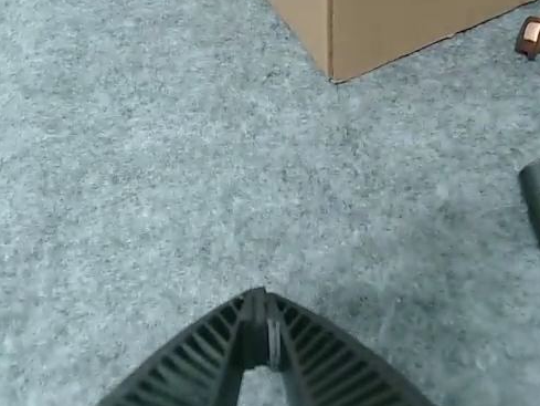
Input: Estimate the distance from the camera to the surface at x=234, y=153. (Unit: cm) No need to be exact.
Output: Looks like 23 cm.
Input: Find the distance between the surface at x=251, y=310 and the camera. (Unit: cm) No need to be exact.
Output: 12 cm, roughly.
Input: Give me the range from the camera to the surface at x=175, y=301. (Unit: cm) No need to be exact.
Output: Depth: 19 cm.
